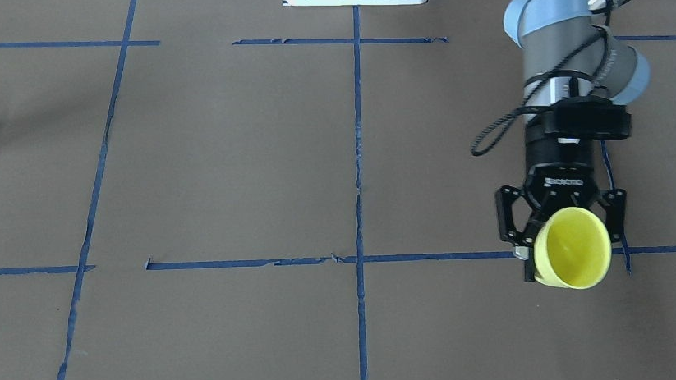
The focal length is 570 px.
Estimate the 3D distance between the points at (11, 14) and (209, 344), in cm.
69.4
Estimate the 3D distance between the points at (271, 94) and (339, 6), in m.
0.22
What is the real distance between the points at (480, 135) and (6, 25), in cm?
83.6
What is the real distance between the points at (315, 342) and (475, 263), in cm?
25.9
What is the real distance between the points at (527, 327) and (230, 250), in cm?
44.3
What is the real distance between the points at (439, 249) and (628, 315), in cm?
28.8
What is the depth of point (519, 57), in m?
1.00
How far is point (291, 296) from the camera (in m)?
0.81
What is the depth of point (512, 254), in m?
0.85
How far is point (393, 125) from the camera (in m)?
0.93
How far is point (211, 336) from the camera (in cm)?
78.2
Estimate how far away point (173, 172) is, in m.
0.88
